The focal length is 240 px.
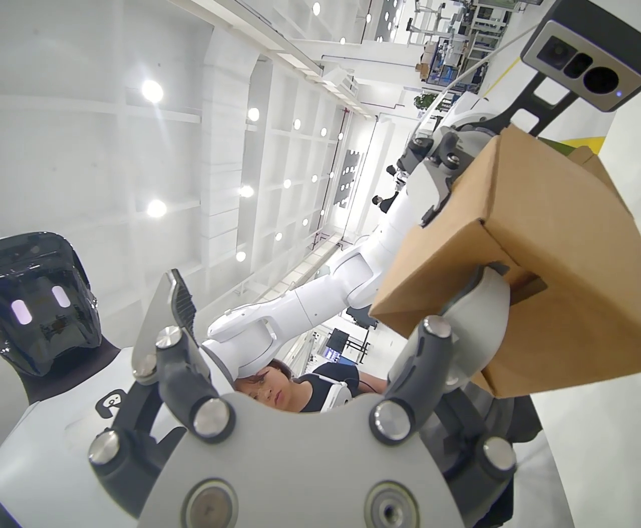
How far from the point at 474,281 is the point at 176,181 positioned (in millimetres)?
4336

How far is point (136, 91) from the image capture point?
284.1cm

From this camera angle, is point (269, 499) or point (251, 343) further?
point (251, 343)

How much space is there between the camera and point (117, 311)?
3.447 meters

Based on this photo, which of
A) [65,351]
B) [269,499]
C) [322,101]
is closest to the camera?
[269,499]

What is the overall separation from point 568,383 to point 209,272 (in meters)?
4.859

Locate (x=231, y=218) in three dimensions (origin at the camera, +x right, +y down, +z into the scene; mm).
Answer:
(-1653, -595, 4477)

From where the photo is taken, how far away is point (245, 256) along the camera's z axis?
5.013 m

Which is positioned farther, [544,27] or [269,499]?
[544,27]

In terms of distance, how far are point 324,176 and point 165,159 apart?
12.540 feet

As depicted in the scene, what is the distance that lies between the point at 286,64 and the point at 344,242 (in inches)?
159.79

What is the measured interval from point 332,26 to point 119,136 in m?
4.200

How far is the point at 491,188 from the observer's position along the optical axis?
0.243 ft

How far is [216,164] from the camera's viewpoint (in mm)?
3910

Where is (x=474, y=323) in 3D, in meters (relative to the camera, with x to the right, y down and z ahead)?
(0.052, 0.025, 0.076)

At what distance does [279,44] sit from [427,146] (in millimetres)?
4436

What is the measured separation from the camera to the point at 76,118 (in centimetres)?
241.5

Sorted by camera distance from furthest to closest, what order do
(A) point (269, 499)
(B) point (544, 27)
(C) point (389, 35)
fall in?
(C) point (389, 35)
(B) point (544, 27)
(A) point (269, 499)

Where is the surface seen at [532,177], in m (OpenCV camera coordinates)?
(0.079, -0.027, 0.083)

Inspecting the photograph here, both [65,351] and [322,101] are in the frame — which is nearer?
[65,351]

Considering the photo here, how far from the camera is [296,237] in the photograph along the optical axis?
6.204m

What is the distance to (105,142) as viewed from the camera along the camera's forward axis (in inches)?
107.64

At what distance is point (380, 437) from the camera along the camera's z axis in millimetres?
52
